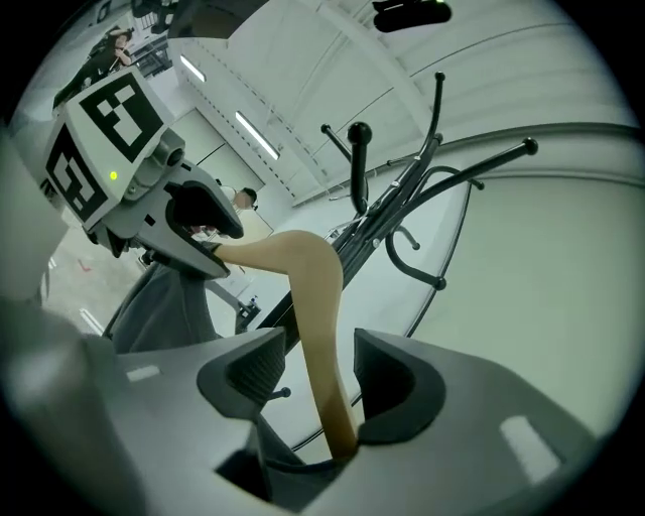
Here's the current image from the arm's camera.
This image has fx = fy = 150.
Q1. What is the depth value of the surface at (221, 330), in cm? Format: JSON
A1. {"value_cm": 74}

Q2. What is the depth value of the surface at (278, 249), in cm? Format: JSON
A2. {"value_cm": 14}

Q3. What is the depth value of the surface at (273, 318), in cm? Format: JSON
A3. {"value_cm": 17}

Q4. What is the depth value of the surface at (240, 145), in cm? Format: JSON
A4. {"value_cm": 348}

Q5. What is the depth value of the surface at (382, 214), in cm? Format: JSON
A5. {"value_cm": 20}

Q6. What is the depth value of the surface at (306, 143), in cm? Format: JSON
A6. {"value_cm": 218}

